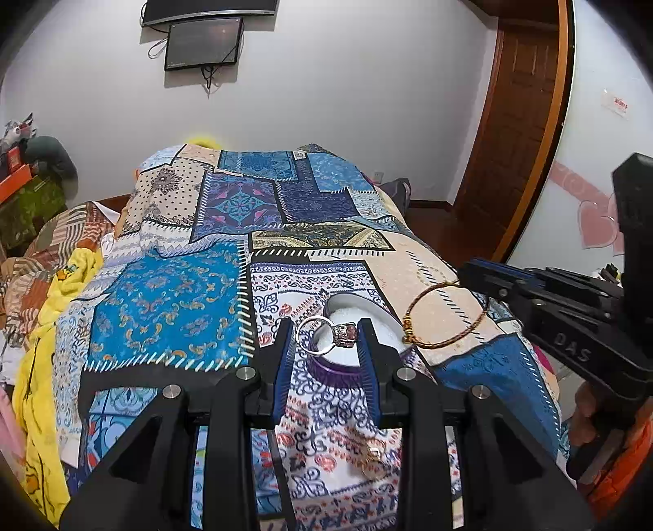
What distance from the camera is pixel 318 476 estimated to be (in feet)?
0.47

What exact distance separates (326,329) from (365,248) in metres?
0.22

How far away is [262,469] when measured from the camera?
14.4 centimetres

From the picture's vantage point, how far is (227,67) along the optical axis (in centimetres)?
97.1

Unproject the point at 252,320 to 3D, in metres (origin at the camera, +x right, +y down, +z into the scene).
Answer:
(-0.085, 0.065, 0.269)

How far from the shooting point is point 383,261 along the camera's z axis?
1.307ft

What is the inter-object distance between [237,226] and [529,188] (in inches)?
48.04

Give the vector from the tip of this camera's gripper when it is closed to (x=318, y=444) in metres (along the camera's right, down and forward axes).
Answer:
(-0.007, 0.111, 0.034)

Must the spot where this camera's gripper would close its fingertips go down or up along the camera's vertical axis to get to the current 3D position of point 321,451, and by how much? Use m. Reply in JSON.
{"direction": "down", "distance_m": 0.115}

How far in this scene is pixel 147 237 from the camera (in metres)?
0.41

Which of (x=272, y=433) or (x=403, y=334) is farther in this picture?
(x=403, y=334)

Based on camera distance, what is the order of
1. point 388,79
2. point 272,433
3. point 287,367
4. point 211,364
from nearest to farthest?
1. point 287,367
2. point 272,433
3. point 211,364
4. point 388,79

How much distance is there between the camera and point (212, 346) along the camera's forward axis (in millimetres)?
228

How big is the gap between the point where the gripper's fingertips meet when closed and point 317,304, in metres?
0.17

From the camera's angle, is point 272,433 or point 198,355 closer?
point 272,433

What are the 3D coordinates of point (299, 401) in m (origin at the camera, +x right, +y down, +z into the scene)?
(-0.024, 0.120, 0.194)

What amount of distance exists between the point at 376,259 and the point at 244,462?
14.51 inches

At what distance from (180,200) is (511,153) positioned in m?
2.05

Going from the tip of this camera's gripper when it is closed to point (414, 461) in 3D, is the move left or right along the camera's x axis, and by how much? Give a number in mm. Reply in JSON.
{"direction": "right", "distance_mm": 21}

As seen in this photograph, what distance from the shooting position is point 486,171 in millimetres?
1649

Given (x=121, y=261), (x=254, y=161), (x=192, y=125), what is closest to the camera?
(x=121, y=261)

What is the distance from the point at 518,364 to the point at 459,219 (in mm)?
2099

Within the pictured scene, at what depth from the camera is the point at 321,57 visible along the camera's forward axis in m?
1.10

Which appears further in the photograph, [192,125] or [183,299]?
[192,125]

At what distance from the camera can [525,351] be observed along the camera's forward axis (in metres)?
0.28

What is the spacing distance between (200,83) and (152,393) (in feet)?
4.80

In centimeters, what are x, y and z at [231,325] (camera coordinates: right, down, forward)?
(-10.4, 6.8, 25.2)
